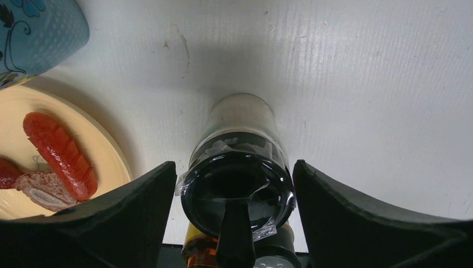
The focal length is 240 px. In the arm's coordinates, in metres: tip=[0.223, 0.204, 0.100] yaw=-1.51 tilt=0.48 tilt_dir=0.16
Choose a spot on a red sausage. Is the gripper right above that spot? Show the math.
Red sausage: at (56, 146)
Going straight down, the gripper lands at: (234, 164)
Error right in the picture ≈ -0.165 m
Error up in the picture ≈ -0.017 m, ignoring height (the point only appears above the landing spot because of the viewpoint)
Picture right, in the arm's axes = (cos(yaw), sin(yaw)) = (cos(-1.51), sin(-1.51)) = (0.061, -0.998)
Picture up, in the arm's axes = (-sin(yaw), cos(yaw)) = (0.998, 0.061)
Move = error right × picture right + error up × picture up = -0.165 × (0.061, -0.998) + (-0.017) × (0.998, 0.061) = (-0.027, 0.164) m
New position = tip + move = (0.223, 0.204) + (-0.027, 0.164) = (0.196, 0.368) m
Length of the move = √((-0.027)² + 0.164²) = 0.166 m
Lined up (within 0.02 m)? 0.166 ≥ 0.02, so no
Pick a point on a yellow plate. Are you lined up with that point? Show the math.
Yellow plate: at (22, 100)
Going straight down, the gripper lands at: (234, 164)
Error right in the picture ≈ -0.200 m
Error up in the picture ≈ 0.021 m
Picture right, in the arm's axes = (cos(yaw), sin(yaw)) = (cos(-1.51), sin(-1.51)) = (0.061, -0.998)
Picture up, in the arm's axes = (-sin(yaw), cos(yaw)) = (0.998, 0.061)
Move = error right × picture right + error up × picture up = -0.200 × (0.061, -0.998) + 0.021 × (0.998, 0.061) = (0.009, 0.201) m
New position = tip + move = (0.223, 0.204) + (0.009, 0.201) = (0.232, 0.405) m
Length of the move = √(0.009² + 0.201²) = 0.201 m
Lined up (within 0.02 m)? 0.201 ≥ 0.02, so no
